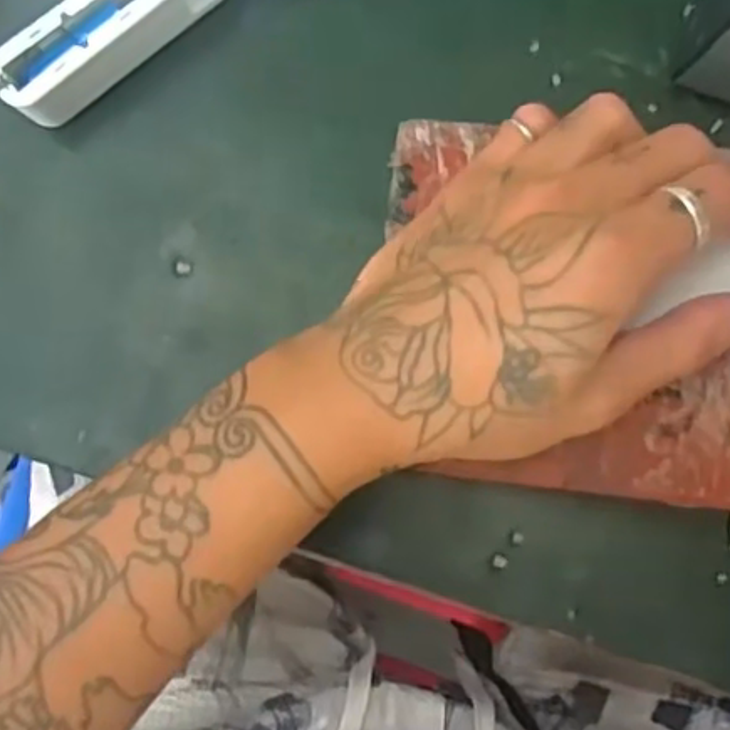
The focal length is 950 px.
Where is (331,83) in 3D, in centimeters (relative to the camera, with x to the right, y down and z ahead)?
(-1.5, -11.9, 39.3)

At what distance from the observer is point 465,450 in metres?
0.30

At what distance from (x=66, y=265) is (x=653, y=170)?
233 millimetres

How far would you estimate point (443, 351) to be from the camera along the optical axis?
0.957 ft

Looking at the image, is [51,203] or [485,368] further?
[51,203]

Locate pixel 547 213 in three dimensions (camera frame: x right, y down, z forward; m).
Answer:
(0.056, -0.047, 0.295)

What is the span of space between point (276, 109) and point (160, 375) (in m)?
0.12

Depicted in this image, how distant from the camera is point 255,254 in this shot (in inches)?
15.28

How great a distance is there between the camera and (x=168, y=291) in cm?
38.8

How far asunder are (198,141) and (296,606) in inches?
12.00

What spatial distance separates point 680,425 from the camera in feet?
1.15

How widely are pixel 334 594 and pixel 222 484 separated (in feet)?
1.08

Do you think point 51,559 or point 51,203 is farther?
point 51,203

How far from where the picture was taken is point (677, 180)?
0.966ft

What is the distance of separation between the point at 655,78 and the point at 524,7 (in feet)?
0.20

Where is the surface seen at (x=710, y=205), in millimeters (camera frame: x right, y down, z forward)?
(103, -49, 291)

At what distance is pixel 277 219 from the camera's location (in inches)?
15.27

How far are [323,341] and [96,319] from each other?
0.409 ft

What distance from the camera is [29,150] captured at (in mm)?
389

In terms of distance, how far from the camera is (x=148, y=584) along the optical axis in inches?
11.49

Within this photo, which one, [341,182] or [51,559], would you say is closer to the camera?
[51,559]
